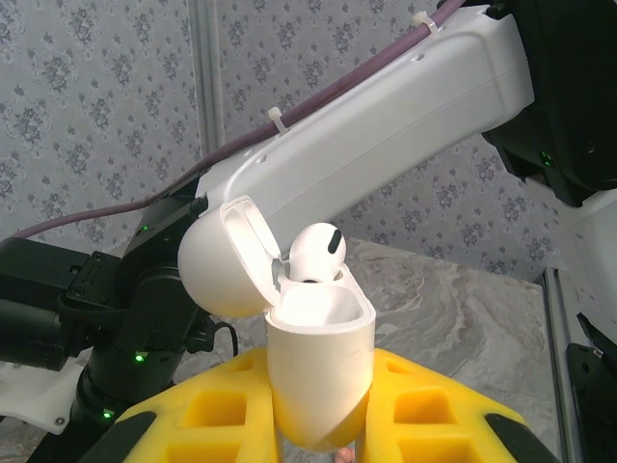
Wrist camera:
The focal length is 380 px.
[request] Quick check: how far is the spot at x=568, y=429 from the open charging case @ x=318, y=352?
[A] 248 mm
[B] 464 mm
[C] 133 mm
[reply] [B] 464 mm
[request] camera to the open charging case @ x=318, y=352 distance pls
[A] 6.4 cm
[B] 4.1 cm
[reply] [A] 6.4 cm
